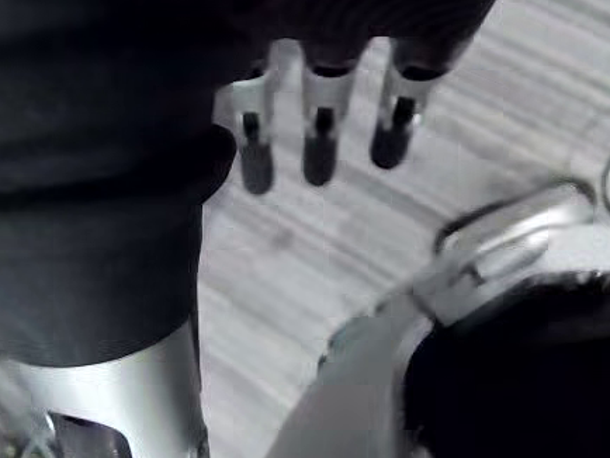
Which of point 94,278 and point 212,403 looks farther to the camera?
point 212,403

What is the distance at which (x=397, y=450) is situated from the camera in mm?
102

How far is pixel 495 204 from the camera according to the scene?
1.684 ft

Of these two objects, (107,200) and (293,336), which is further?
(293,336)

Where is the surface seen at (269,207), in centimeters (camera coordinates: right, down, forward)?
(-5.0, -2.9, 59.2)

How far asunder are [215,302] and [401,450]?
551 mm

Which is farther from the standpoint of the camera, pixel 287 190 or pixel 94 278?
pixel 287 190

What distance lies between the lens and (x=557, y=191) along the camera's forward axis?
494 millimetres

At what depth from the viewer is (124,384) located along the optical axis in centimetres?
6.8

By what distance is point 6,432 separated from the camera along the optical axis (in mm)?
772

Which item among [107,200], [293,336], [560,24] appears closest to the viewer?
[107,200]

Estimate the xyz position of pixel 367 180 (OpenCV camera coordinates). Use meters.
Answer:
(0.081, -0.062, 0.553)

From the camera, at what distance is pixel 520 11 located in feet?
1.63

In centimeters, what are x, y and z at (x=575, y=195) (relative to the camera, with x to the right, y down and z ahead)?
(31.2, -3.7, 49.0)

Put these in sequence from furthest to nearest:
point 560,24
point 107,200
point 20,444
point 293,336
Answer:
point 20,444 > point 293,336 > point 560,24 > point 107,200

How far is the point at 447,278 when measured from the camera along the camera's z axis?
18.3cm

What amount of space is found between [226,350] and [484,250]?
51.1cm

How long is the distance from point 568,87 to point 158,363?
0.56 metres

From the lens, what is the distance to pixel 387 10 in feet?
0.28

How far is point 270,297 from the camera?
0.60 m

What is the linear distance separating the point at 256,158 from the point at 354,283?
16.92 inches

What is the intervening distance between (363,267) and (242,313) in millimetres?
192

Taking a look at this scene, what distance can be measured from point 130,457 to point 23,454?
2.980 feet
